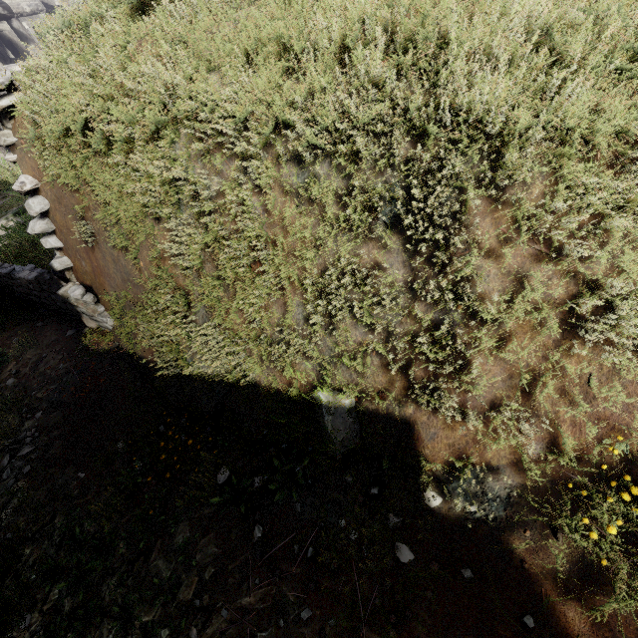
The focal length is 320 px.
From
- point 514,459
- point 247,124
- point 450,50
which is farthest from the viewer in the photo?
point 247,124

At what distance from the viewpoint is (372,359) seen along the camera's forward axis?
2605mm

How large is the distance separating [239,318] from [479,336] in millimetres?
2064

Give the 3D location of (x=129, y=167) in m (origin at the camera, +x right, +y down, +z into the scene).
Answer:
(-1.86, -1.48, 3.12)

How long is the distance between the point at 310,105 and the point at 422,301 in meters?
1.63

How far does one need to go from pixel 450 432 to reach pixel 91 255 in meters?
4.75

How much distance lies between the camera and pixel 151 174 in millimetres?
2912

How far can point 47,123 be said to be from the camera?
3180 mm

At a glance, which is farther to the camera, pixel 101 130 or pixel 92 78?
pixel 101 130

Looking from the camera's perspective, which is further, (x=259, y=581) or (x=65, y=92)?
(x=65, y=92)

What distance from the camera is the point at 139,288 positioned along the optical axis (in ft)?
12.3

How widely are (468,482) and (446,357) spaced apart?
2.92ft

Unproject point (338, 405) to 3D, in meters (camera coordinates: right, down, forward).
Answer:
(0.16, 0.72, 2.67)

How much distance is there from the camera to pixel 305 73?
2270mm

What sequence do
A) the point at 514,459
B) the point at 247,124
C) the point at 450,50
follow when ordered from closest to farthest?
the point at 450,50, the point at 514,459, the point at 247,124

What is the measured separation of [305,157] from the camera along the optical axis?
247 cm

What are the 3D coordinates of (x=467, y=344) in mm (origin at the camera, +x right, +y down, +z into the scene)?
(1085, 186, 2338)

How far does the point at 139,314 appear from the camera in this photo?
11.7 ft

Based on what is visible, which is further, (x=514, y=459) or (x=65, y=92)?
(x=65, y=92)

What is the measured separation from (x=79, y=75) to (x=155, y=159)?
1.04m

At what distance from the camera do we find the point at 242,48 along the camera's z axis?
7.89 feet

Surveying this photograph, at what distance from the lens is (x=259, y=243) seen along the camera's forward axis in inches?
105

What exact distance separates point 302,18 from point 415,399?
9.91 ft
